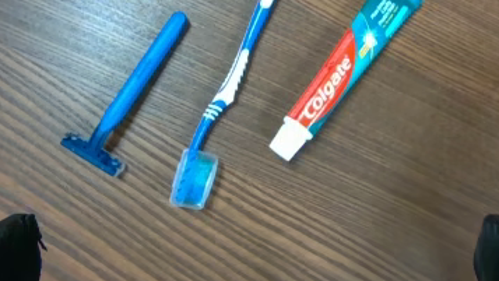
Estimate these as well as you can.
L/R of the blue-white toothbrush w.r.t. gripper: left
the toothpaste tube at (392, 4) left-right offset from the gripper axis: right 8.9 cm
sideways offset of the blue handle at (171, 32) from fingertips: left 5.8 cm
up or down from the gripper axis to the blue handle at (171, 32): down
